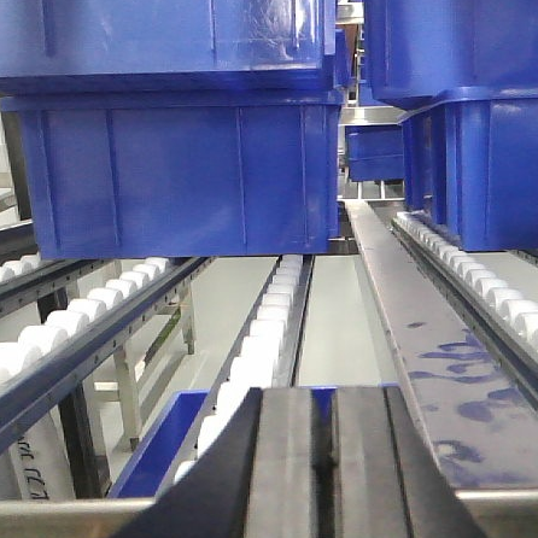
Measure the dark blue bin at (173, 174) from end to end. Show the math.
Real size: about 32.3 cm
Edge pixels: (29, 177), (336, 171)
Size in the image = sqrt((336 - 29)^2 + (177 - 171)^2) = 307 px
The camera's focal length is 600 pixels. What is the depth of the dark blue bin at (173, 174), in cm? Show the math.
Depth = focal length * real size / size in the image = 600 * 32.3 / 307 = 63.1 cm
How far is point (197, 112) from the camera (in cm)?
61.2
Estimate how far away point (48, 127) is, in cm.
62.8
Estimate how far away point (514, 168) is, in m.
0.606
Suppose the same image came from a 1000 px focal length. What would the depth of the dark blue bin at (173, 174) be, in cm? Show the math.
Depth = focal length * real size / size in the image = 1000 * 32.3 / 307 = 105.2 cm
